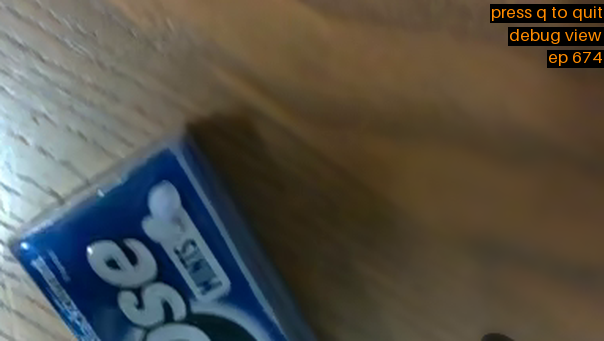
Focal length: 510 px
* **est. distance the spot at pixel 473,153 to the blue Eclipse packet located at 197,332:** 70 mm.
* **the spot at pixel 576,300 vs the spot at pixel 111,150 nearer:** The spot at pixel 111,150.
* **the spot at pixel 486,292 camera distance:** 124 mm.
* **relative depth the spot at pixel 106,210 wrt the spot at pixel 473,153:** -31 mm.
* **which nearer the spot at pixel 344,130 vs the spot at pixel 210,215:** The spot at pixel 210,215.
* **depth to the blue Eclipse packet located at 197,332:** 92 mm.
